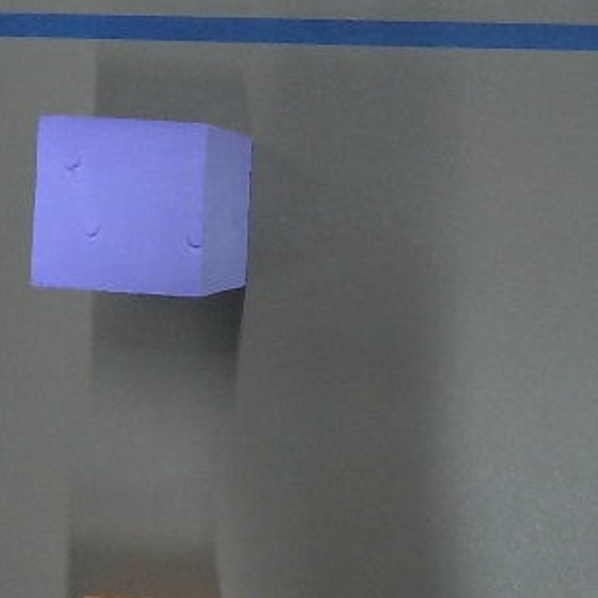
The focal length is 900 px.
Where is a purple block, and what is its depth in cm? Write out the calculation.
Location: (143, 201)
Edge pixels: (36, 200), (246, 212)
Span in pixels = √((246 - 36)² + (212 - 200)²) = 210 px
Real span ≈ 7.7 cm
Depth = focal length · real span / span in pixels = 900 · 7.7 / 210 = 33.0 cm
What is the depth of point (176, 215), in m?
0.31
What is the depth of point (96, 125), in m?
0.31
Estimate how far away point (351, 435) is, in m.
0.37
